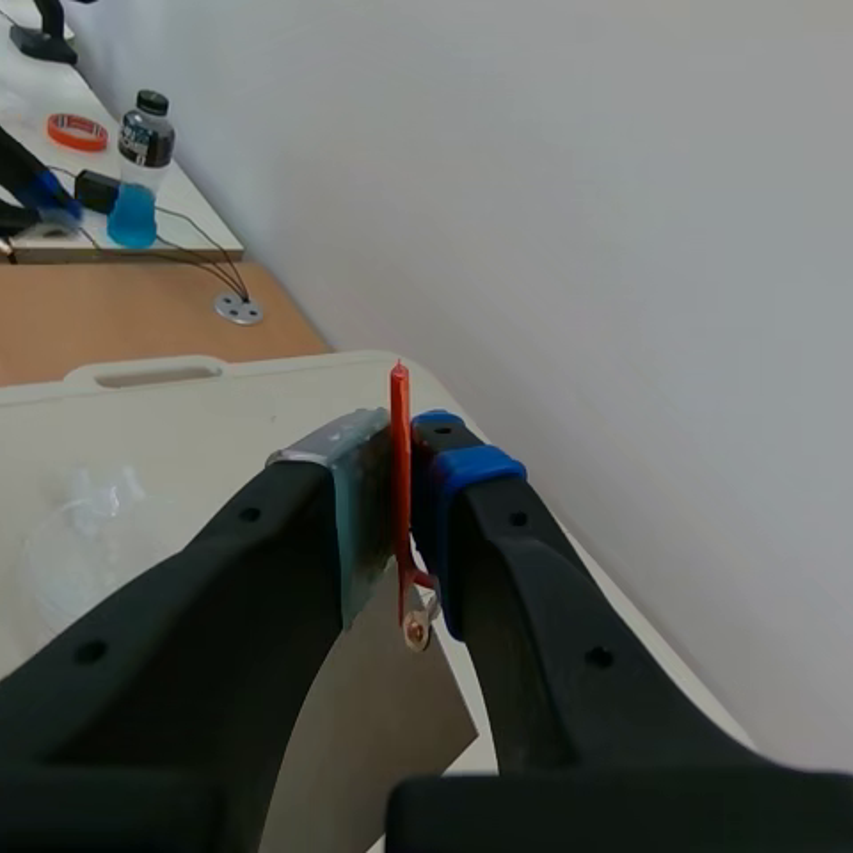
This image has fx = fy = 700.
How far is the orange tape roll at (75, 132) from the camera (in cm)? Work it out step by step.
Real size: about 9.6 cm
Edges: (47, 133), (107, 133)
Size in pixels = 107 - 47 = 60 px
Depth = focal length * real size / size in pixels = 700 * 9.6 / 60 = 112.0 cm
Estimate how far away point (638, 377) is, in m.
0.721
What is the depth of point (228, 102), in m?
1.147
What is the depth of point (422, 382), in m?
0.721
